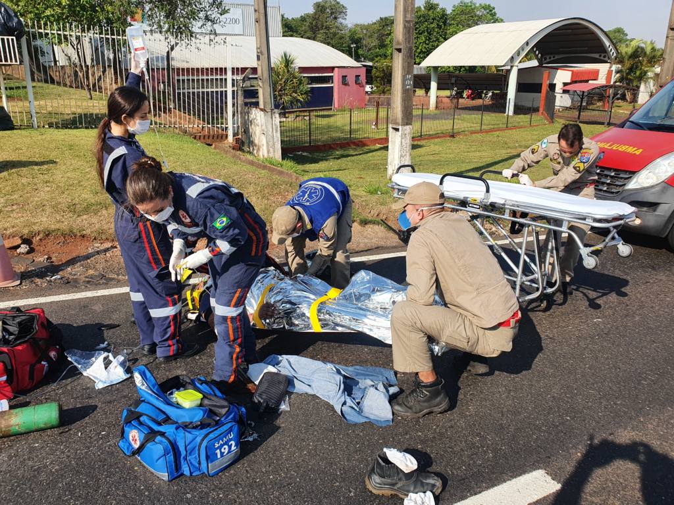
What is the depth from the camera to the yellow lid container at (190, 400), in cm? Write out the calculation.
Edge pixels: (175, 401), (202, 396)
Real size across the line of sight ≈ 16.8 cm
Size in the image = √((202 - 175)² + (401 - 396)²) = 27 px
Focal length ≈ 540 px
Depth = focal length × real size / size in the image = 540 × 16.8 / 27 = 336.0 cm
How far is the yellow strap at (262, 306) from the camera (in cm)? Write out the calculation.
Edge pixels: (274, 284), (255, 327)
Real size across the line of sight ≈ 38.0 cm
Size in the image = √((274 - 255)² + (327 - 284)²) = 47 px
Depth = focal length × real size / size in the image = 540 × 38.0 / 47 = 436.6 cm
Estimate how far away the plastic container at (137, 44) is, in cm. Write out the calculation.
Edge pixels: (133, 25), (143, 67)
Real size across the line of sight ≈ 40.3 cm
Size in the image = √((143 - 133)² + (67 - 25)²) = 43 px
Depth = focal length × real size / size in the image = 540 × 40.3 / 43 = 506.1 cm
